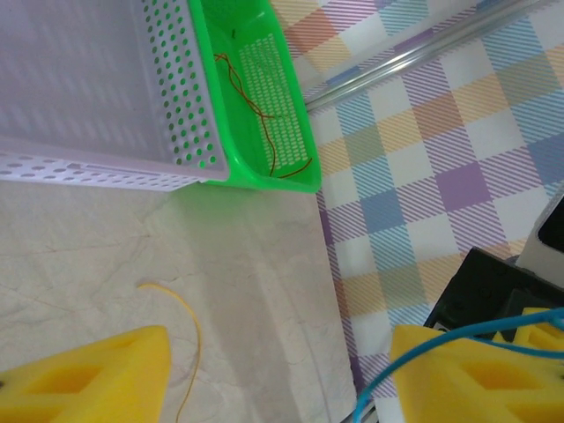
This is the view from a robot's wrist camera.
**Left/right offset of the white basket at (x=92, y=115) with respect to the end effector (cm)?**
I'd say 18.2 centimetres to the left.

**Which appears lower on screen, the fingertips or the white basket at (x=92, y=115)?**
The fingertips are lower in the image.

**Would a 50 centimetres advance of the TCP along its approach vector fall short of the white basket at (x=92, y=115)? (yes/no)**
No.

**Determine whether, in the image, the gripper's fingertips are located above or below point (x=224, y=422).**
In the image, the gripper's fingertips are above point (x=224, y=422).

